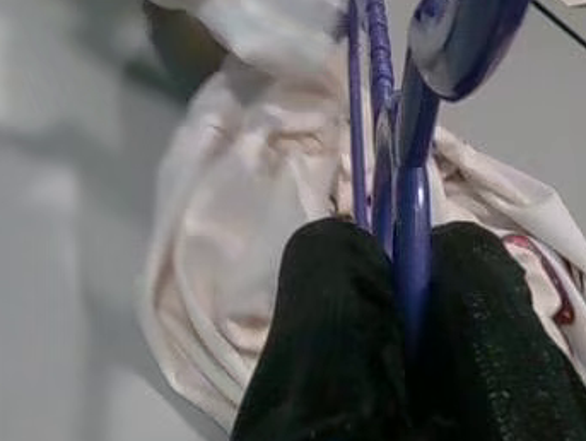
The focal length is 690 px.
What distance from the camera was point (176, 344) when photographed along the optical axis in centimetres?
23.3

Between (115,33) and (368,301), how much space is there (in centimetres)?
28.8

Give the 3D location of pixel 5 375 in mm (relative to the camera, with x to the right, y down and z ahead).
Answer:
(-84, 45, 211)

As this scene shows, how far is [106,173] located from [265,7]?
0.09 metres

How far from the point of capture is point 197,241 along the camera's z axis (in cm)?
24.0

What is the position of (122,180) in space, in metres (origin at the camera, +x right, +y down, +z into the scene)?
(-0.066, -0.016, 0.275)

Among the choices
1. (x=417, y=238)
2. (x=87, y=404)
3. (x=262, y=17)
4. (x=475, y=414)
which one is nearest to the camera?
(x=475, y=414)

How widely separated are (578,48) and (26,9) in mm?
486

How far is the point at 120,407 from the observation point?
21.9 centimetres

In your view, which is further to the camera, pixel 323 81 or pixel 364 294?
pixel 323 81

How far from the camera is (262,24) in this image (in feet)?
0.87

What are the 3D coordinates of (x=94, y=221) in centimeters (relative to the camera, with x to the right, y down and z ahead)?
(-7.2, 0.0, 25.7)

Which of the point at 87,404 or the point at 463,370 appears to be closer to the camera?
the point at 463,370

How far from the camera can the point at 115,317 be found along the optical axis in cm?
23.7

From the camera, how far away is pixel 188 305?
0.23m

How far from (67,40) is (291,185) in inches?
5.14

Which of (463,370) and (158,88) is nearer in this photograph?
(463,370)

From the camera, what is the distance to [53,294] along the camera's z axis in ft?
0.77

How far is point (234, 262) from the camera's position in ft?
0.80

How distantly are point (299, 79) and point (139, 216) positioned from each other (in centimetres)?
8.1

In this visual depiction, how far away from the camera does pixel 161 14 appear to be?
1.152 ft

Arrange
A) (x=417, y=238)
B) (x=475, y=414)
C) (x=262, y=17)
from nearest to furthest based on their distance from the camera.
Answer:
1. (x=475, y=414)
2. (x=417, y=238)
3. (x=262, y=17)

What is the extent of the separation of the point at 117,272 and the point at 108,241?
0.01 metres
